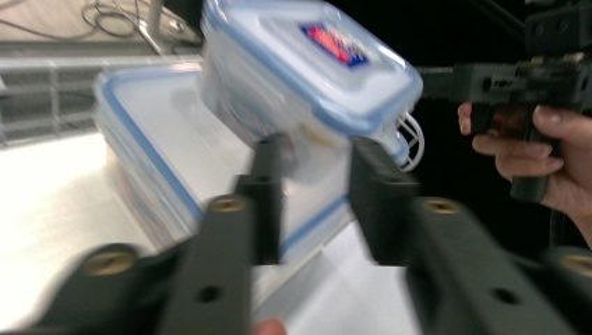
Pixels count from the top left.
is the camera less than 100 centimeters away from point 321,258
yep

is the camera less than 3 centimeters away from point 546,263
nope

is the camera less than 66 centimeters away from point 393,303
yep

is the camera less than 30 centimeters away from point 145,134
yep

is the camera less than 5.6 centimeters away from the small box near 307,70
nope

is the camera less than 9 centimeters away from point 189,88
nope

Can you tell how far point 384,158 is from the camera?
around 9.6 centimeters

